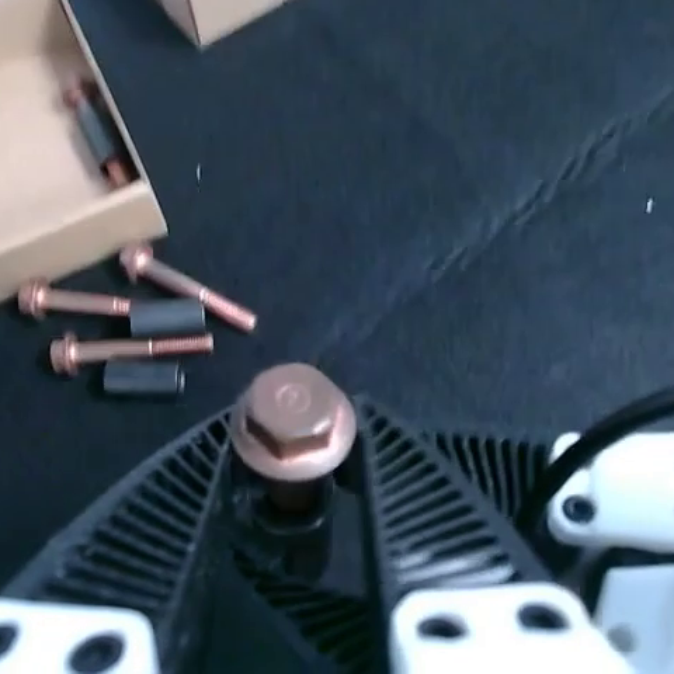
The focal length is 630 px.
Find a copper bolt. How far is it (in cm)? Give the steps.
Position in the image: (292, 416)
Edge pixels: (250, 384), (333, 468)
Apparent size = √((333 − 250)² + (468 − 384)²) = 118 px
Real size ≈ 2.1 cm
Distance from the camera = focal length × real size / apparent size = 630 × 2.1 / 118 = 11.2 cm
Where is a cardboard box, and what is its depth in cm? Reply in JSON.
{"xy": [11, 246], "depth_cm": 27.7}
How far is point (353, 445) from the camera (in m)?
0.112
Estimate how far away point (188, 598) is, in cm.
8.3
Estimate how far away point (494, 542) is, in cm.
8.7
